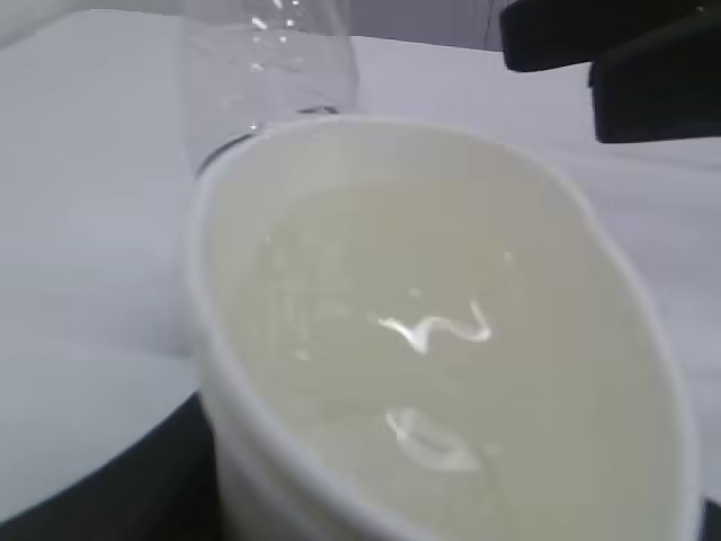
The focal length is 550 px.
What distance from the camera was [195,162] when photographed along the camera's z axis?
0.35 meters

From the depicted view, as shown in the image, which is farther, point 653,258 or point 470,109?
point 470,109

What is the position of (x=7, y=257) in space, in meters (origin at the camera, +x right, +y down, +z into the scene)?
(-0.177, 0.003, 0.281)

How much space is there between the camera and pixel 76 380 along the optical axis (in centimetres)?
22.6

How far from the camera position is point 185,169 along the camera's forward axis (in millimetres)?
350

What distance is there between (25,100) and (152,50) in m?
0.12

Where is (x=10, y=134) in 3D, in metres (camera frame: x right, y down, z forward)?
(-0.233, -0.078, 0.373)

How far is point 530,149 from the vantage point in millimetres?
387

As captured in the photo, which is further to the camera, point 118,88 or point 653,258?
point 118,88

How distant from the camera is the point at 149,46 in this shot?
49.9 centimetres

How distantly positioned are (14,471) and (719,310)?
0.31 meters

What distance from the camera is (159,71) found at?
460mm

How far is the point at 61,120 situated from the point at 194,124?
0.300 feet

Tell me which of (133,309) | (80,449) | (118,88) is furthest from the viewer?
(118,88)

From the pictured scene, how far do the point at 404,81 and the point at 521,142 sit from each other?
4.99 inches

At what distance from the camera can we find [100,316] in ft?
0.83

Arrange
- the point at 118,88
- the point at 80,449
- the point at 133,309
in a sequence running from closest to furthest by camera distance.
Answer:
the point at 80,449 < the point at 133,309 < the point at 118,88

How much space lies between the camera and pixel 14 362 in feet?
0.76

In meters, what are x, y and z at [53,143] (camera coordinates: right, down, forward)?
(-0.201, -0.071, 0.367)

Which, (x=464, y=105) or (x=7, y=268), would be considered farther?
(x=464, y=105)

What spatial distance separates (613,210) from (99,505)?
1.074ft

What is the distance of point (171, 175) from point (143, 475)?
296 millimetres

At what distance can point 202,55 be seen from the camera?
0.49 m
